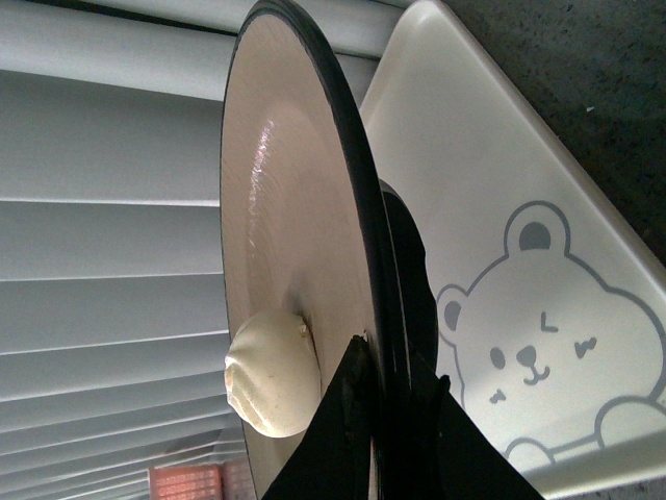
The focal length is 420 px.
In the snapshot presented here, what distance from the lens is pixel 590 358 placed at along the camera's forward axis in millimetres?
152

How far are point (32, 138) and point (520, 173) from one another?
0.32 metres

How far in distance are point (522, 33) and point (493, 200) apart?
0.08 meters

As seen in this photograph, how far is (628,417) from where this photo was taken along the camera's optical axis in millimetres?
139

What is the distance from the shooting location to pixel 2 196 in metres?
0.30

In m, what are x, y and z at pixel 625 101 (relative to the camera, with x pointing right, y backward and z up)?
(0.104, -0.146, 0.055)

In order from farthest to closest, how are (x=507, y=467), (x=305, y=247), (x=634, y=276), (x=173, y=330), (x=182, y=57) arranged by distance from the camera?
(x=173, y=330) > (x=182, y=57) > (x=305, y=247) > (x=634, y=276) > (x=507, y=467)

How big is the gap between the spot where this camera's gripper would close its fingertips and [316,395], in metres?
0.08

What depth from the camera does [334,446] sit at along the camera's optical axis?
0.06 m

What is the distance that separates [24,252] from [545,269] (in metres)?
0.42

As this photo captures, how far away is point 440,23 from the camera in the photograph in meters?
0.23

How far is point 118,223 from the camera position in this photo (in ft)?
1.30

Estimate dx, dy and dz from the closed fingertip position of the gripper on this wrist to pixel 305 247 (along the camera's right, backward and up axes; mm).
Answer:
(-19, -70, 26)

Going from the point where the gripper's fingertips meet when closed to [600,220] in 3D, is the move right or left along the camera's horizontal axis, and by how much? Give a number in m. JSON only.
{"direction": "right", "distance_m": 0.088}

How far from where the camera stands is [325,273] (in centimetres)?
15.3

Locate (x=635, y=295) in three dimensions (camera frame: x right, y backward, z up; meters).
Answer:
(0.101, -0.137, -0.013)

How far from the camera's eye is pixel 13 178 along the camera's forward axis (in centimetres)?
29.7

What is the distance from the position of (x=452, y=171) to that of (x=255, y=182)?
0.11m

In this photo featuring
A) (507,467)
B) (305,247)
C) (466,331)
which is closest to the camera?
(507,467)

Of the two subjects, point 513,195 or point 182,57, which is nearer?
point 513,195

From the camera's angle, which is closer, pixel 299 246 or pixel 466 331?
pixel 299 246

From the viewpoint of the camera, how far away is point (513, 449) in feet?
0.61

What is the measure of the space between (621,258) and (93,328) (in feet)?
1.77

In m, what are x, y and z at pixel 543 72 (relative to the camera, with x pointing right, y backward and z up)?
(0.092, -0.180, 0.080)

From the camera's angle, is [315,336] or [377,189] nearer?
[377,189]

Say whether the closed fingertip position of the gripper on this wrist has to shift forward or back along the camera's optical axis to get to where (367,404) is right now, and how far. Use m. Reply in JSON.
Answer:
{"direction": "back", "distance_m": 0.026}

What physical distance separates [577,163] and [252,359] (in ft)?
0.49
